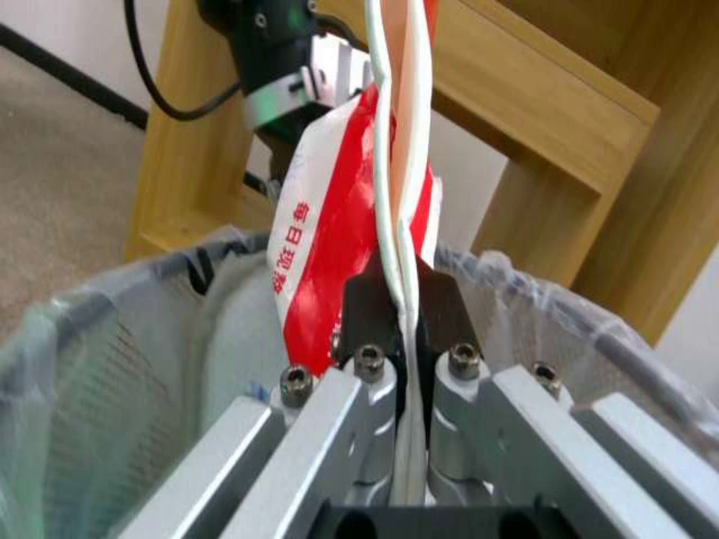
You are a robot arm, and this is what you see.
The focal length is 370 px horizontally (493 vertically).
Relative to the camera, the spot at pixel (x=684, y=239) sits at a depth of 16.3in.
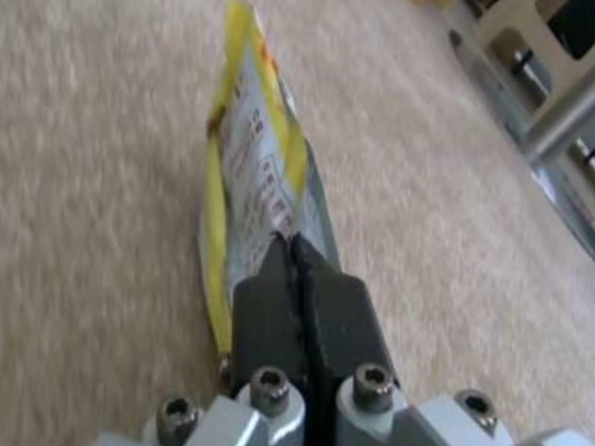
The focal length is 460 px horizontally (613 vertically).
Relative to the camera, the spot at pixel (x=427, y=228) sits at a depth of 13.9in.
